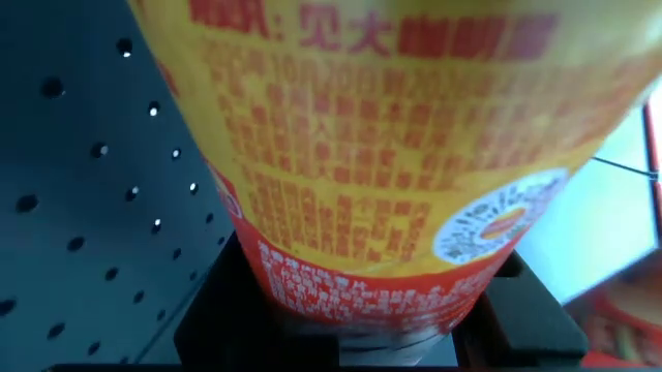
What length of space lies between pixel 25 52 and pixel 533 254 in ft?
1.031

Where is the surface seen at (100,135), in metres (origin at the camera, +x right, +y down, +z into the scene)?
(-0.075, -0.018, 0.109)

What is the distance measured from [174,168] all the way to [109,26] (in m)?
0.058

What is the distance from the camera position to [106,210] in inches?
4.76

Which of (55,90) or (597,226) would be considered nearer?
(55,90)

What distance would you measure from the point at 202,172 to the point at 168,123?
0.034 m

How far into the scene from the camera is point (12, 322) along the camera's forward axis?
10.6cm

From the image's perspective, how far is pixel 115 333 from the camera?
0.148 metres

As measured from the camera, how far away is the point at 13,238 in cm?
9.7

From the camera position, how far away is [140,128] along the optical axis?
0.121 metres

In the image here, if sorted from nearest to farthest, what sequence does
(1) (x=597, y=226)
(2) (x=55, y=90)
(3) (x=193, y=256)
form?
(2) (x=55, y=90)
(3) (x=193, y=256)
(1) (x=597, y=226)

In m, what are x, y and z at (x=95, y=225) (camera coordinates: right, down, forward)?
(-0.084, 0.013, 0.120)

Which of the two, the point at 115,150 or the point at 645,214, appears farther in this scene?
the point at 645,214

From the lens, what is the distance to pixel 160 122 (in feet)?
0.421

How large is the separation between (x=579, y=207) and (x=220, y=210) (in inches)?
12.22

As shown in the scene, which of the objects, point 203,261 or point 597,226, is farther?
point 597,226

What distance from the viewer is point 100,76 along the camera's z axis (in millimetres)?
103

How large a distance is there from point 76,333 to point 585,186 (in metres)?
0.399

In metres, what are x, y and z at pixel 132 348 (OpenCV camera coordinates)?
(-0.097, 0.077, 0.162)

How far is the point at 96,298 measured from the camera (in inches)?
5.18

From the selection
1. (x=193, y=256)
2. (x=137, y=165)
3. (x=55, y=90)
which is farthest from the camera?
(x=193, y=256)

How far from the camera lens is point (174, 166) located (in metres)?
0.142

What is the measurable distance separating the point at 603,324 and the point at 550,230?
0.118 m
